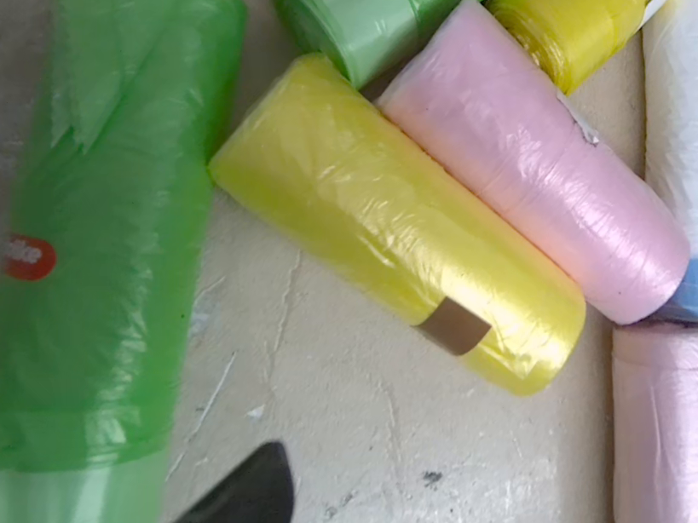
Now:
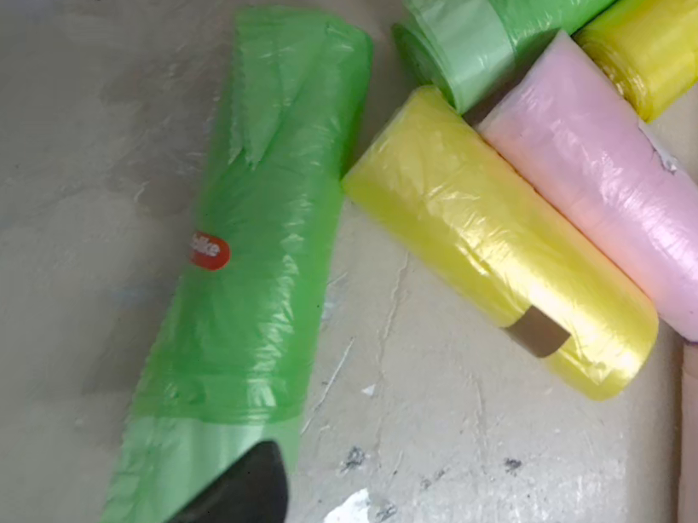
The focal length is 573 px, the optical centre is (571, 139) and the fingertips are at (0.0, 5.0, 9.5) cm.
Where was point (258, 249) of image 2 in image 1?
[95, 250]
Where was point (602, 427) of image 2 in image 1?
[529, 425]
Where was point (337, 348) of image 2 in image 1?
[214, 367]
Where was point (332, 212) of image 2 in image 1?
[198, 203]
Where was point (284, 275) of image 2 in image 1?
[132, 281]
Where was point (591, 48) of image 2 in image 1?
[503, 15]
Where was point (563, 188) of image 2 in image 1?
[477, 166]
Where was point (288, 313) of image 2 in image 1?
[139, 327]
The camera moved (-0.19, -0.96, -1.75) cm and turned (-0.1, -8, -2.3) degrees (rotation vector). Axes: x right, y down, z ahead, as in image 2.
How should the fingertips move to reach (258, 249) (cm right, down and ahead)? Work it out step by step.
Match in image 1: (95, 250)
Lens distortion: small
Corrected for the turn = (95, 250) rotated by (0.1, 8, 2.3) degrees = (213, 223)
Disparity in x = 213 - 258 = -45 px
Pixels from centre = 213 - 571 = -358 px
Depth = (focal length * move right - pixels from centre * move ahead) / disparity = (573 * (-0.19) - (-358) * (-1.75)) / (-45) = (-108.87 - 626.5) / (-45) = -735.37 / (-45) = 16.3 cm
Right of the camera ~ -8.9 cm
Down from the camera ~ 2.9 cm
Offset = (right, down, depth) - fingertips = (-8.9, 2.9, 16.3) - (0.0, 5.0, 9.5) = (-8.9, -2.1, 6.8) cm
Would the fingertips close on that exact spot? no
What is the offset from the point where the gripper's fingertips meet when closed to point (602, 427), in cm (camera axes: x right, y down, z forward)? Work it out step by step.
Match in image 1: (529, 425)
Lens distortion: small
Corrected for the turn = (529, 425) rotated by (0.1, 8, 2.3) degrees = (598, 423)
Disparity in x = 598 - 602 = -4 px, too small to triangulate
Estimated depth ~ 25.1 cm
Right of the camera ~ 1.4 cm
Down from the camera ~ 11.8 cm
Offset = (right, down, depth) - fingertips = (1.4, 11.8, 25.1) - (0.0, 5.0, 9.5) = (1.4, 6.8, 15.6) cm
Would the fingertips close on that exact spot? no
